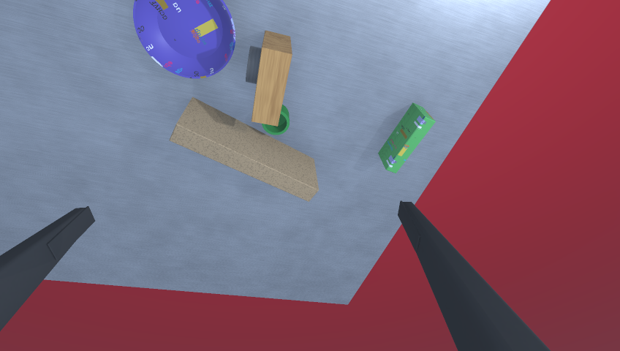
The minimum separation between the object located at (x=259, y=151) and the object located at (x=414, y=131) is 9.5 centimetres.
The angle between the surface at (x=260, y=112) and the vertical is 90°.
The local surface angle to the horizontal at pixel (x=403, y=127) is 90°.
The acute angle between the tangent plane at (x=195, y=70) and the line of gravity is 35°.
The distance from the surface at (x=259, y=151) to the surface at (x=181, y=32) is 15.1 centimetres.
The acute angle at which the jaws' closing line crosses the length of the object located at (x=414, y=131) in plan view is 65°.
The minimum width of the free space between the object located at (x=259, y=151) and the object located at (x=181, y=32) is 3.2 centimetres.
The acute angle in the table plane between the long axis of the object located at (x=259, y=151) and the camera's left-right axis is 34°.
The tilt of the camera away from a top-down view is 38°.
